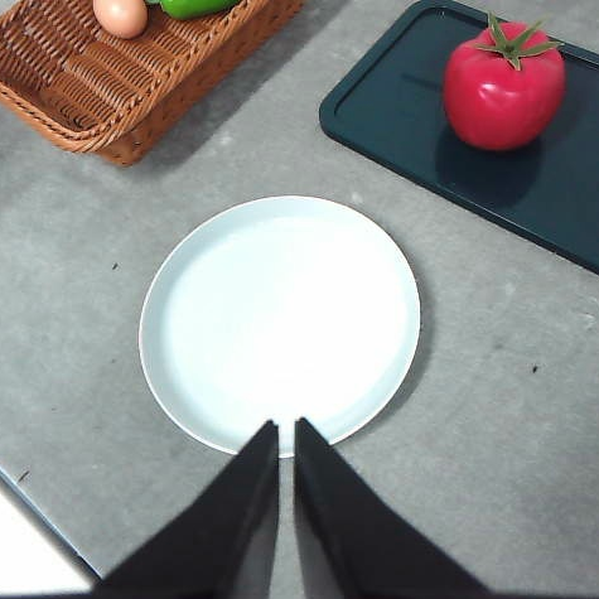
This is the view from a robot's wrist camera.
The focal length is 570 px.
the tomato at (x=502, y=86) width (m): 0.075
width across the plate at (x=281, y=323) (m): 0.185
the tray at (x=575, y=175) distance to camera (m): 0.392
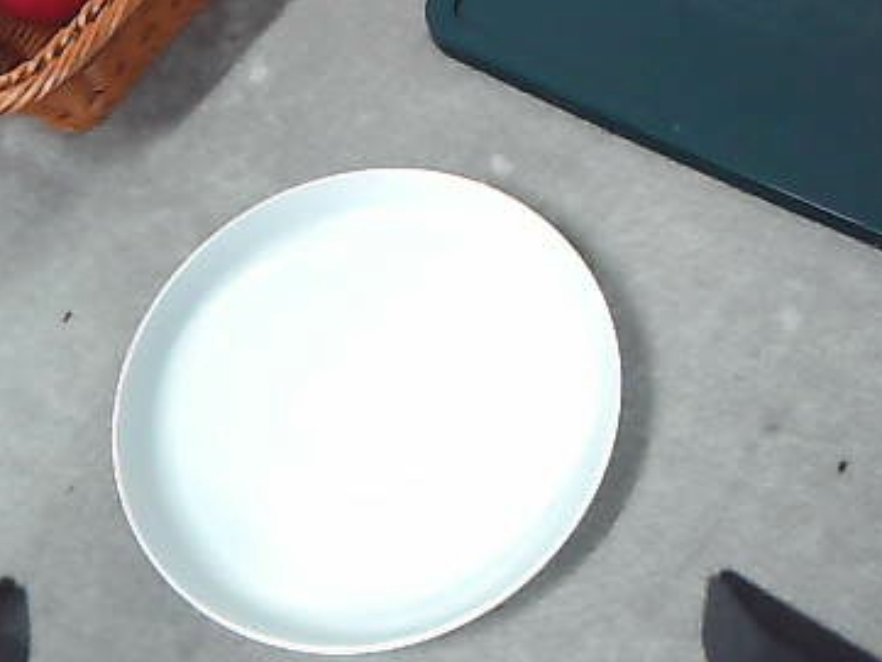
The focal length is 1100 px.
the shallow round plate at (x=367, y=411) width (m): 0.185
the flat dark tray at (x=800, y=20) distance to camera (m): 0.430
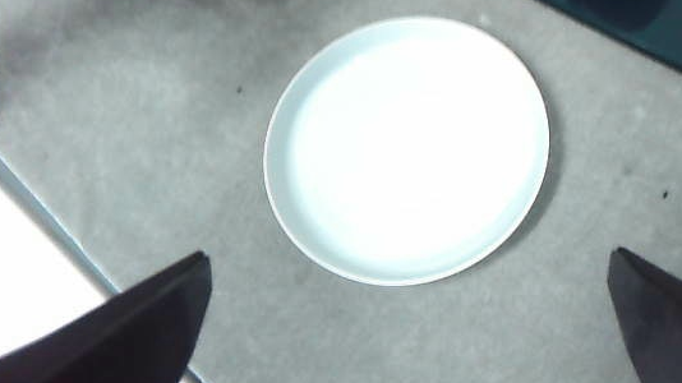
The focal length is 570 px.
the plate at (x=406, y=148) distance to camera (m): 0.384
